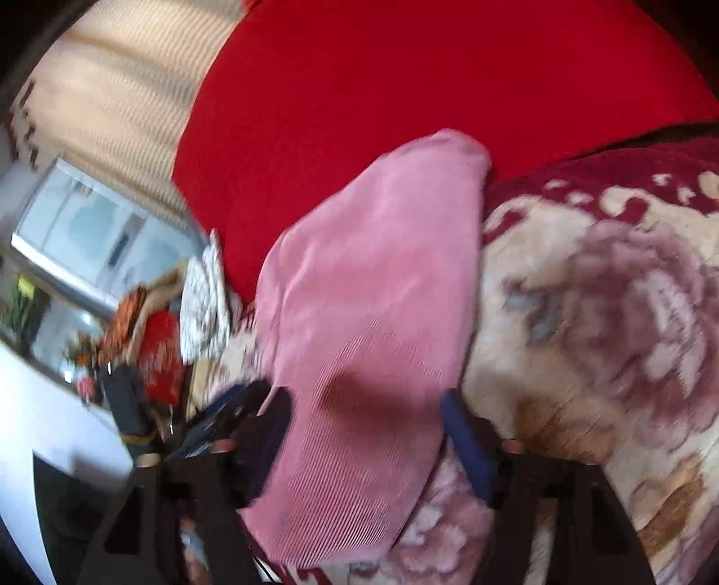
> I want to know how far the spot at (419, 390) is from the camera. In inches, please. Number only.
5.4
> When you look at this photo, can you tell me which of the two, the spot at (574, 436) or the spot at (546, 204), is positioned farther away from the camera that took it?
spot at (546, 204)
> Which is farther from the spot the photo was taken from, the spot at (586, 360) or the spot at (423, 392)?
spot at (423, 392)
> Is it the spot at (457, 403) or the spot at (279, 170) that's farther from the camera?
spot at (279, 170)
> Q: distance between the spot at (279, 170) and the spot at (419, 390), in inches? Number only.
15.9
